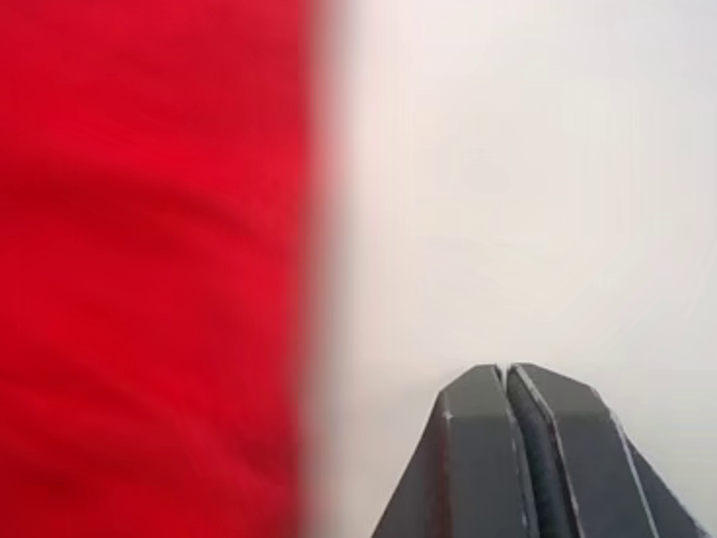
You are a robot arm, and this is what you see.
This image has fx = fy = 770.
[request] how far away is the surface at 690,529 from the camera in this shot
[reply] 0.061 m.
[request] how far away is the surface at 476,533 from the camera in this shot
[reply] 0.060 m.
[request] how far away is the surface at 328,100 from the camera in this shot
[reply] 0.128 m.
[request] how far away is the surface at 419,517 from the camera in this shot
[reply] 0.066 m.
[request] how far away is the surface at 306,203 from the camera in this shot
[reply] 0.121 m.
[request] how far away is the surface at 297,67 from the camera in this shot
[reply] 0.131 m.
